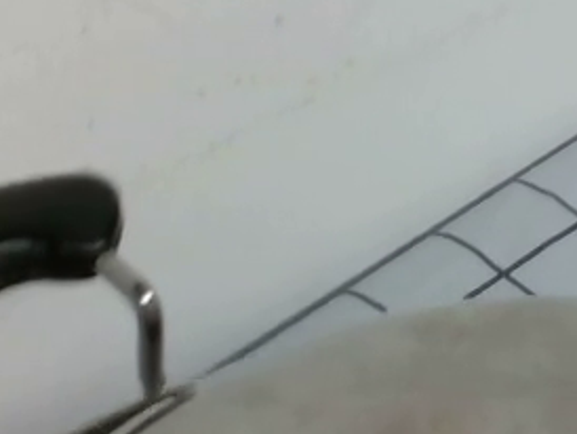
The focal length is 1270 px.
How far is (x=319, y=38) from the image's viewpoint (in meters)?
0.401

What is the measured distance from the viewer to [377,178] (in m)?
0.459

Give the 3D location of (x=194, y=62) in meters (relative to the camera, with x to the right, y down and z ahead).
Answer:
(-0.026, -0.044, 0.366)

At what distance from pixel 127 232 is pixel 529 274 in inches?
6.78

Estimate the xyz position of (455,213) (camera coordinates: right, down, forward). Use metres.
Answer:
(0.066, -0.001, 0.502)

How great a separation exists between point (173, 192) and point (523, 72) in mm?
177

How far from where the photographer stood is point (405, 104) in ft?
1.479

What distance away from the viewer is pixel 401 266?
47.6cm

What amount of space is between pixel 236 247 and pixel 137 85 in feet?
0.270

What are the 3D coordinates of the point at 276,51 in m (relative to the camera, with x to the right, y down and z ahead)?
(-0.003, -0.050, 0.389)

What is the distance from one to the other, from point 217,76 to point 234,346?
0.107 meters

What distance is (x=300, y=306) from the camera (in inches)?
18.00

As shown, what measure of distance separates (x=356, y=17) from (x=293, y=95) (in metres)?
0.033

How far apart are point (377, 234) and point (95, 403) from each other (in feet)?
0.415

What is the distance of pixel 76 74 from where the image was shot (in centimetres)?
33.7

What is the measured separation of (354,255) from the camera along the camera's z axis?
0.469 m

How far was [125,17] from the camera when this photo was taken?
34.0cm

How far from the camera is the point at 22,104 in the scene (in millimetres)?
328

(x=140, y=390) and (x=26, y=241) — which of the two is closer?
(x=26, y=241)

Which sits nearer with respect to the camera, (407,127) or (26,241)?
(26,241)
